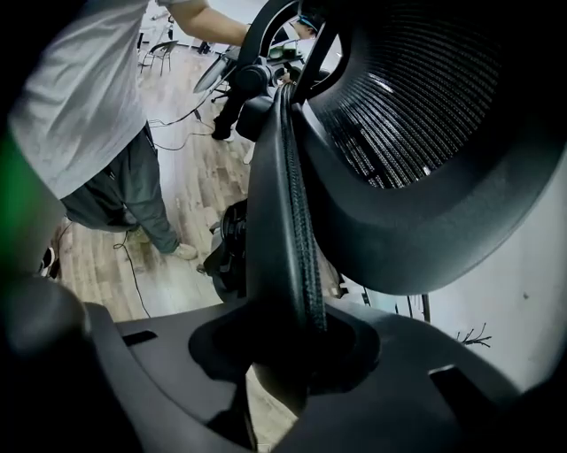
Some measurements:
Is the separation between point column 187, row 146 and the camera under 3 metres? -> yes
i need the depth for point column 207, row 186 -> approximately 1.24 metres
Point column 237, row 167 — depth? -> approximately 1.55 metres
